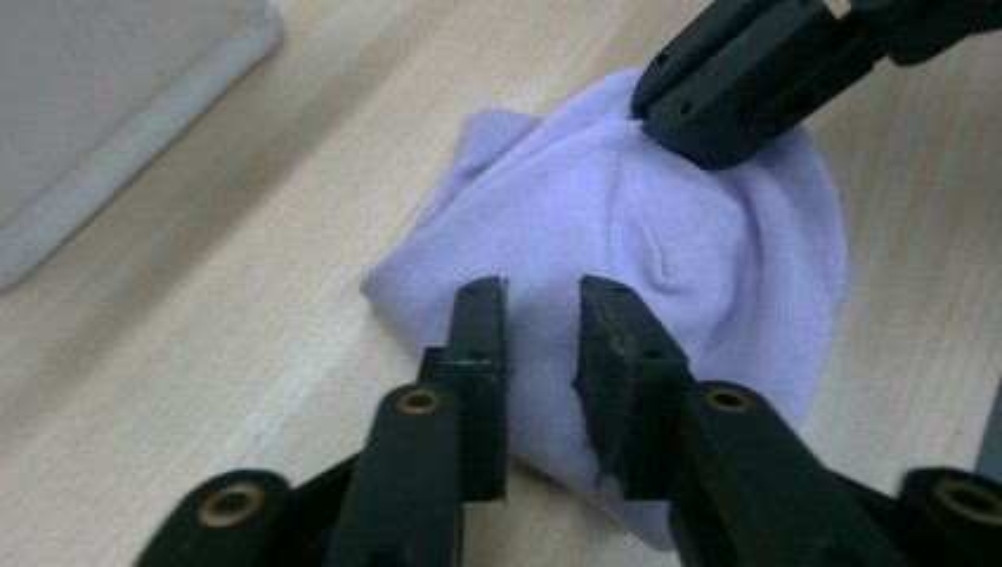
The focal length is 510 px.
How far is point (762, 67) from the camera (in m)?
0.10
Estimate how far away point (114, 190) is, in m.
0.12
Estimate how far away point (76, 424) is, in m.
0.11
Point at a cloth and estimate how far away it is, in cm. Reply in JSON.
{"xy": [568, 201], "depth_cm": 10.2}
